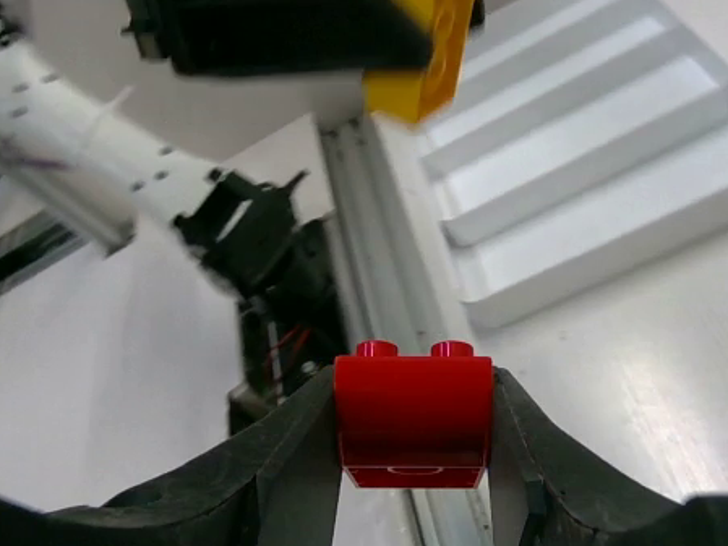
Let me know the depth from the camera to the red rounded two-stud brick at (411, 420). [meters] 0.126 meters
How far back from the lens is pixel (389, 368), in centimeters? 12.7 centimeters
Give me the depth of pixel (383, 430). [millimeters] 127 millimeters
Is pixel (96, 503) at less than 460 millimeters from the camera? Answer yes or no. no
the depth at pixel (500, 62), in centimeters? 63.3 centimeters
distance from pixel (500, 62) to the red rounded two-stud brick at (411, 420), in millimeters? 576 millimeters
